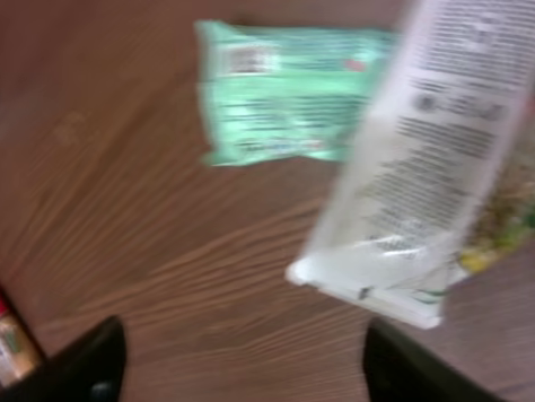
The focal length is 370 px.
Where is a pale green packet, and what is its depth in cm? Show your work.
Pixel: (289, 78)
Endpoints: (290, 156), (296, 28)
Span in pixels = √((296 - 290)² + (156 - 28)²) = 128 px
True span ≈ 7.5 cm
Depth = focal length × true span / span in pixels = 370 × 7.5 / 128 = 21.7 cm
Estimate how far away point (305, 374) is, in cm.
29.5
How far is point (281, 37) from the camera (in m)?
0.21
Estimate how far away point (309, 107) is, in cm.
20.9
